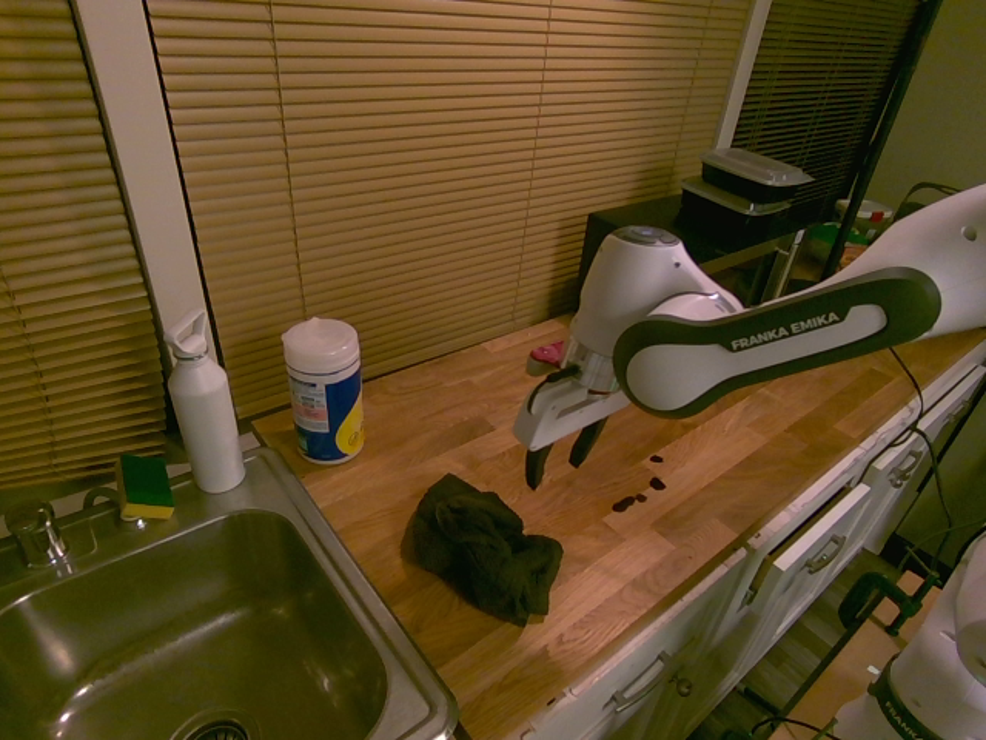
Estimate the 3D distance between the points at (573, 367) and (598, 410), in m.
0.10
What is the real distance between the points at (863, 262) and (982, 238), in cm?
7.6
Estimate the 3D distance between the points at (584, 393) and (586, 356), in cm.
5.0
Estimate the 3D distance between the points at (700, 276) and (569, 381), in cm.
18.2
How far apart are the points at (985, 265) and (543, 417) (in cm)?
40.8
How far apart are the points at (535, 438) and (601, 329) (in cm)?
14.5
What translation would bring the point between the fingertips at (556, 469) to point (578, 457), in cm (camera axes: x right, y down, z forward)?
3.2, -1.4, 2.1
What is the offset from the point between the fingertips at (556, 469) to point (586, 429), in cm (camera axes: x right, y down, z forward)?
3.9, -5.5, -0.3
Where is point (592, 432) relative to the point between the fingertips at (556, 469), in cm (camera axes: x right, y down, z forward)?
4.7, -5.1, -1.0
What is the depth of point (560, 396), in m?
0.68
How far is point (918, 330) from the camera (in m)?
0.47
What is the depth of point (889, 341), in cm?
47.9
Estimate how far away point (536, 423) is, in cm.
69.5
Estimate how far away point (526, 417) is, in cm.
70.6
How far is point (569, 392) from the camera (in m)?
0.69
